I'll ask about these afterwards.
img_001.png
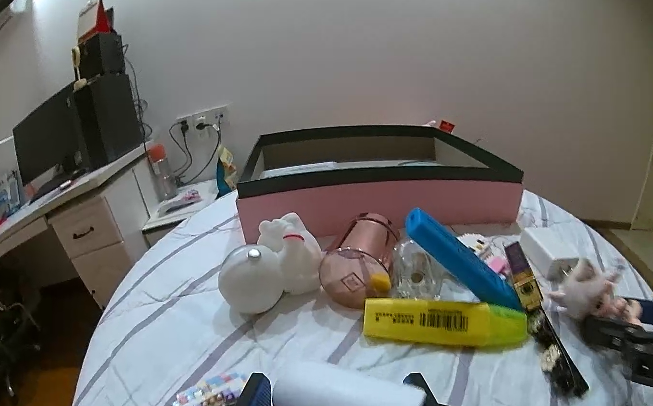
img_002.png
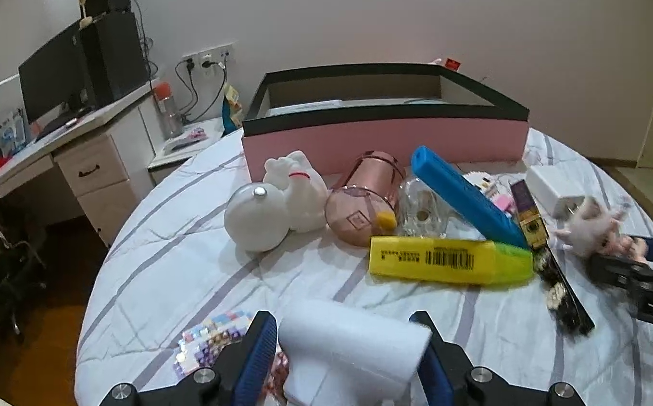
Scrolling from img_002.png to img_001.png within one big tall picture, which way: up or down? up
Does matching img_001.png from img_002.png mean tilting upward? yes
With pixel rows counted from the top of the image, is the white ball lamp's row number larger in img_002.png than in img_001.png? no
